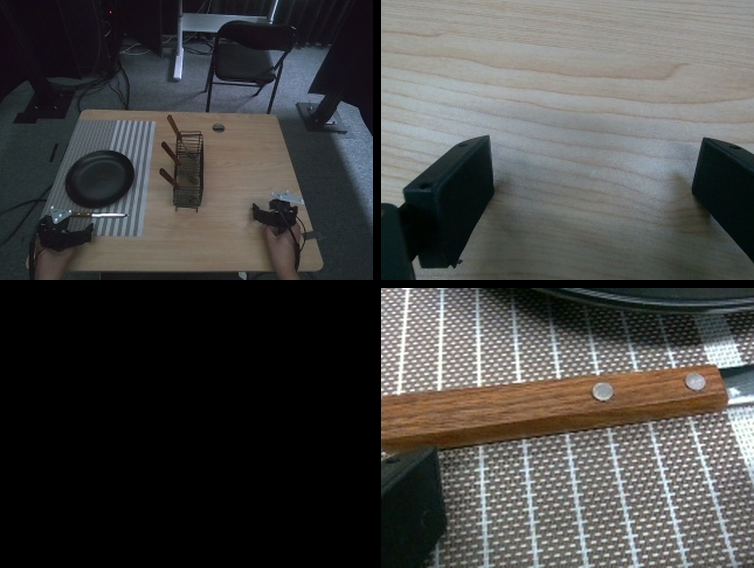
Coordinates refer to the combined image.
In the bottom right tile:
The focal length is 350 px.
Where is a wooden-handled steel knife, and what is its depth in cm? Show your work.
Pixel: (555, 406)
Edges: (647, 373), (652, 419)
Span in pixels = sqrt((652 - 647)**2 + (419 - 373)**2) = 46 px
Actual span ~ 1.3 cm
Depth = focal length * actual span / span in pixels = 350 * 1.3 / 46 = 9.9 cm
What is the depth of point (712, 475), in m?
0.101
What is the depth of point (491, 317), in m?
0.124
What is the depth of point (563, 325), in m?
0.123
